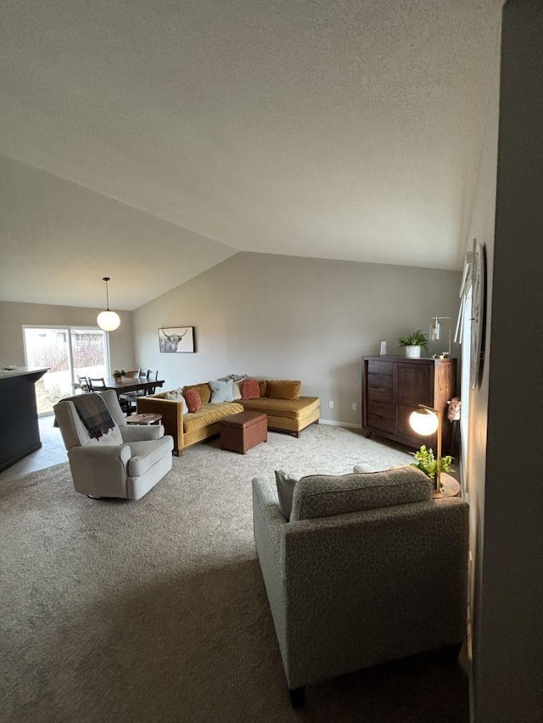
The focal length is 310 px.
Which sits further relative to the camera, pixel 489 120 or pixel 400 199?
pixel 400 199

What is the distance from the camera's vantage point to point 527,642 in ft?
3.28

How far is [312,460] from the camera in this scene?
388 cm

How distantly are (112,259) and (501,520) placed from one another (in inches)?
222

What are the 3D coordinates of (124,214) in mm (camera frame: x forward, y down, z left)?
(3871, -1833, 1828)

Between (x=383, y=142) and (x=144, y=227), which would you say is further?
(x=144, y=227)

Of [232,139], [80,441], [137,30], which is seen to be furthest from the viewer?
[80,441]

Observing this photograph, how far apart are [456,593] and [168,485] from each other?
269cm

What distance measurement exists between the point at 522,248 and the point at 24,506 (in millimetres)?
3918

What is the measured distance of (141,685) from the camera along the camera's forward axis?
53.5 inches

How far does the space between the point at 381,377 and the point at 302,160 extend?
3.12m

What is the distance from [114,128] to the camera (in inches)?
76.2

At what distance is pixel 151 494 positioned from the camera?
305 cm

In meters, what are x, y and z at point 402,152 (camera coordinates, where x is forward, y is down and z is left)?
(1.63, -1.09, -0.68)

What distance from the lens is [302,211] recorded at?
2861 millimetres

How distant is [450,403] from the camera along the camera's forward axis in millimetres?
3602

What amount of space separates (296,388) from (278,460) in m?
1.74

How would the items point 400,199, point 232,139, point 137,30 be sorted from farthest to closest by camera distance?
point 400,199 > point 232,139 > point 137,30

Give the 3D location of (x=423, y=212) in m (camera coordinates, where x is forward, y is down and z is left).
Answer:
(2.35, -1.13, -1.15)

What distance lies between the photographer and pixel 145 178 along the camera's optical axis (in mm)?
2707

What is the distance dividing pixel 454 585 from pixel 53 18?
2734 millimetres

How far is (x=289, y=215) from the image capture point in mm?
3070

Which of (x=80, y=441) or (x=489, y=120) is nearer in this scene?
(x=489, y=120)
